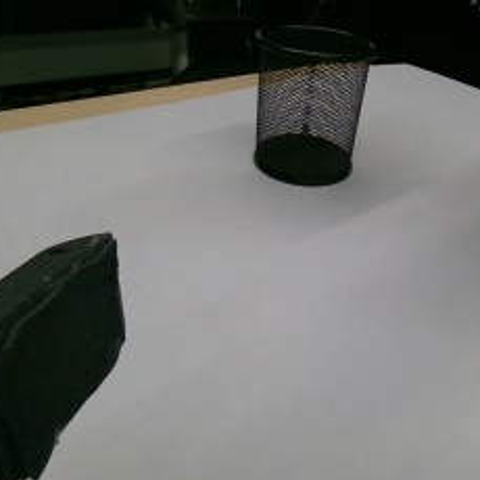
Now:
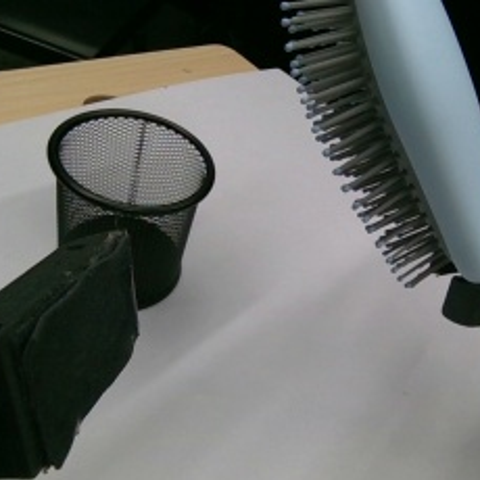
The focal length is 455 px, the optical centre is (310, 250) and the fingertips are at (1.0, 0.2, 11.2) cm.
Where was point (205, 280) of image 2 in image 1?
[375, 170]
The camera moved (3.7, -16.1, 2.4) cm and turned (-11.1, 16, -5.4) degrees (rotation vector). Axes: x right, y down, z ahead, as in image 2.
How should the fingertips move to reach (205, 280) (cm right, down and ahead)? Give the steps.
Match in image 1: (375, 170)
Lens distortion: small
Without the rotation = (375, 170) rotated by (11.1, -16, 5.4) degrees = (259, 75)
Disparity in y = 75 - 280 = -205 px
Pixels from centre = 75 - 250 = -175 px
Depth = (focal length * move down - pixels from centre * move ahead) / disparity = (455 * (-16.1) - (-175) * 2.4) / (-205) = (-7325.5 - (-420)) / (-205) = -6905.5 / (-205) = 33.7 cm
Right of the camera = (x - centre x) * depth / focal length = (205 - 310) * 33.7 / 455 = -7.8 cm
Down from the camera = (y - centre y) * depth / focal length = (280 - 250) * 33.7 / 455 = 2.2 cm
Offset = (right, down, depth) - fingertips = (-7.8, 2.2, 33.7) - (1.0, 0.2, 11.2) = (-8.8, 2.0, 22.5) cm
Between the fingers? no
